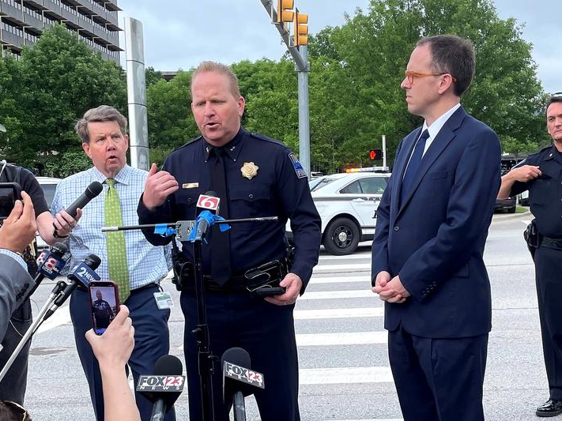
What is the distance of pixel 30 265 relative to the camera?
3648 mm

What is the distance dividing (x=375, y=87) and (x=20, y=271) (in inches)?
1175

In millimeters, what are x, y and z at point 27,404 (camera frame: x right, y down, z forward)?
(-2083, 1590, 5421)

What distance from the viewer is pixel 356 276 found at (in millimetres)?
11232

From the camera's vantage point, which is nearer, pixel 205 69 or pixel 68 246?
pixel 205 69

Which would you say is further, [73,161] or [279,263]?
[73,161]

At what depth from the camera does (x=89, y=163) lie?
38265 millimetres

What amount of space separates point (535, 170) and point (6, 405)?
376 cm

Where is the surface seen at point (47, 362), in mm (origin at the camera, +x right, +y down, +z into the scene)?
(-2363, 1533, 6672)

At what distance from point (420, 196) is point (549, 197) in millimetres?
1957

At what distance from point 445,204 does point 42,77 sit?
40.4 metres

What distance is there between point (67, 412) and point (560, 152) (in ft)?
13.6

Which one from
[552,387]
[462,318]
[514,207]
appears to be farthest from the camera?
[514,207]

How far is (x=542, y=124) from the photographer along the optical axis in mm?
32569

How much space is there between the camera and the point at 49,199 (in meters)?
13.2

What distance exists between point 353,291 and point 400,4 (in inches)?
964

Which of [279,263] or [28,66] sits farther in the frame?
[28,66]

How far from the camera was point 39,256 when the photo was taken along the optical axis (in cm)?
309

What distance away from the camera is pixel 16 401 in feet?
12.0

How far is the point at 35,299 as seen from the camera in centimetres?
1029

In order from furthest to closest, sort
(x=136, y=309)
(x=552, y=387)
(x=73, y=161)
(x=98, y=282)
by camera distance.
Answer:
(x=73, y=161), (x=552, y=387), (x=136, y=309), (x=98, y=282)

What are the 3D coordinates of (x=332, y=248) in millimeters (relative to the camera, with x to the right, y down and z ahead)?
(1096, 809, 14152)

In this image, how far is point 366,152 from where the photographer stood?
111 feet
